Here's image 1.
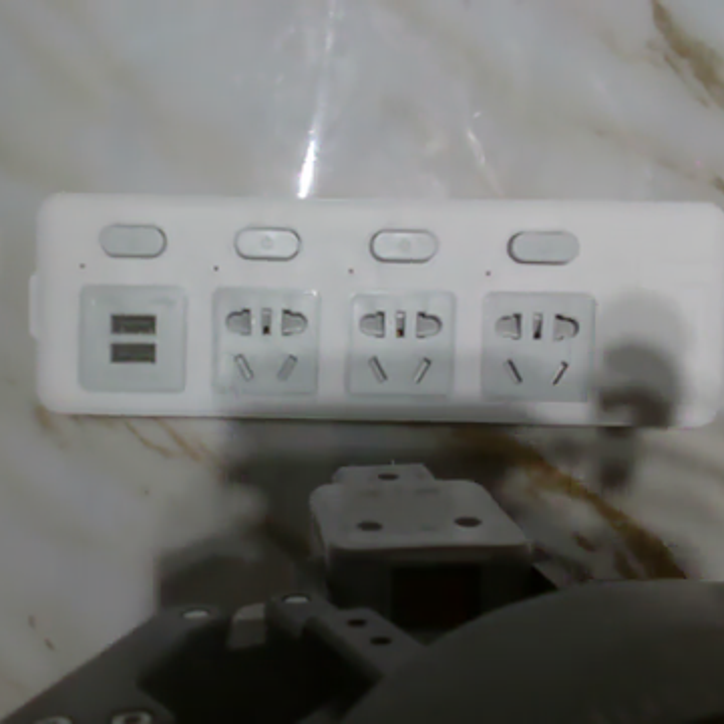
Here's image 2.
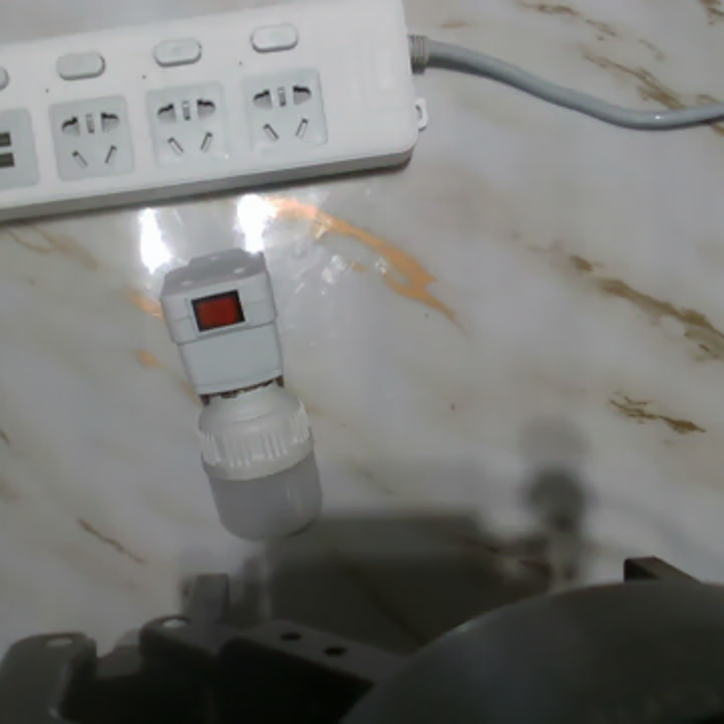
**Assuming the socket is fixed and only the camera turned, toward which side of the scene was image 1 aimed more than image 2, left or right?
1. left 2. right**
1

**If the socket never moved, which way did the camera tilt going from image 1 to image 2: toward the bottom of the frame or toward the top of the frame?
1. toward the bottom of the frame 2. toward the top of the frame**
1

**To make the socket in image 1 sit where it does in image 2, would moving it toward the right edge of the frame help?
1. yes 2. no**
2

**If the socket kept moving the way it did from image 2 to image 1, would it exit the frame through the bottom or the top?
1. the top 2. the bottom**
2

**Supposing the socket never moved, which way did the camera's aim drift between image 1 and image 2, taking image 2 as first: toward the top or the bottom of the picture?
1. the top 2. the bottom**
1

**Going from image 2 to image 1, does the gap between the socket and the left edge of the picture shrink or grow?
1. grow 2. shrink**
1

